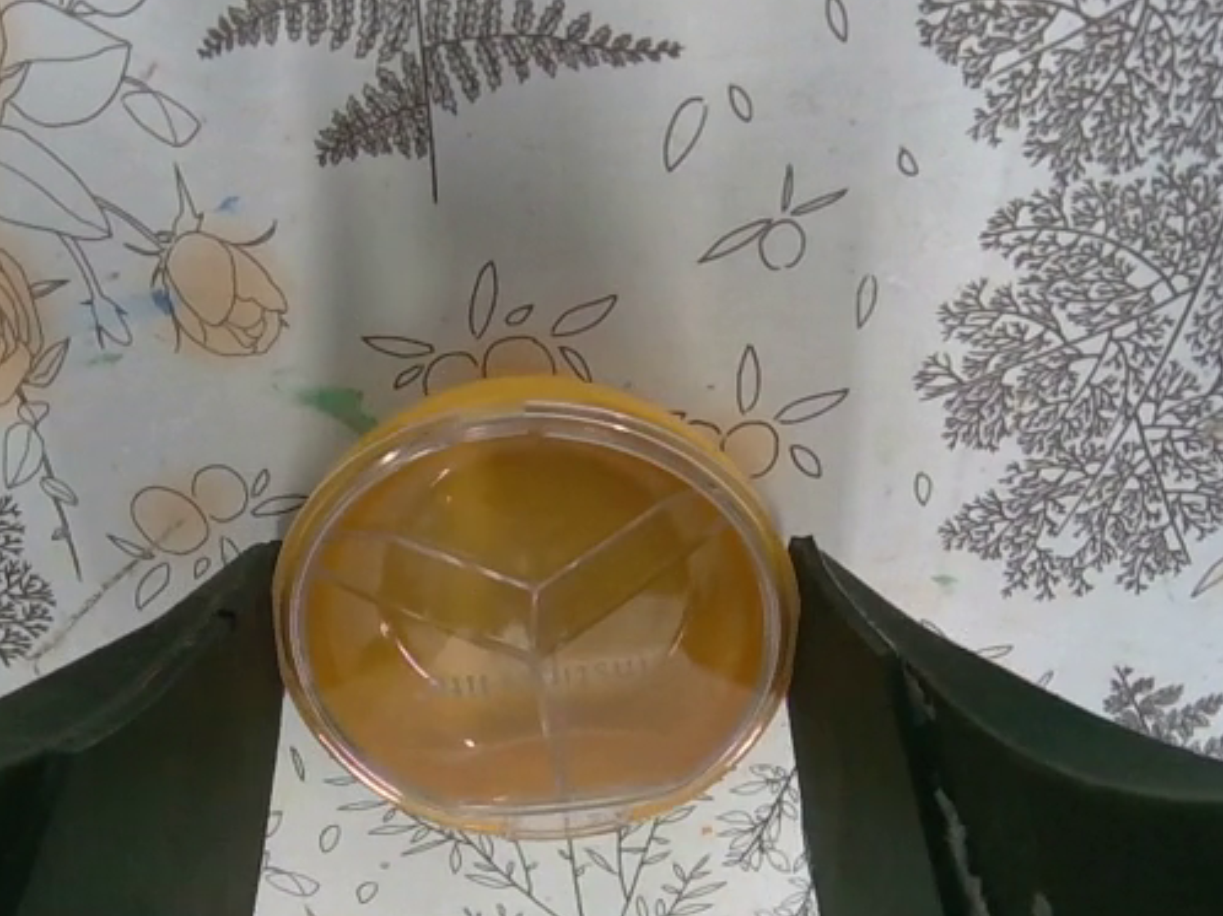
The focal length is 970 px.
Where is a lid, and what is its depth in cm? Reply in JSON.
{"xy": [536, 585], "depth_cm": 13.4}
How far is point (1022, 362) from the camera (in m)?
0.141
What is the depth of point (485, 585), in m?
0.134
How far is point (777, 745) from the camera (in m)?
0.171
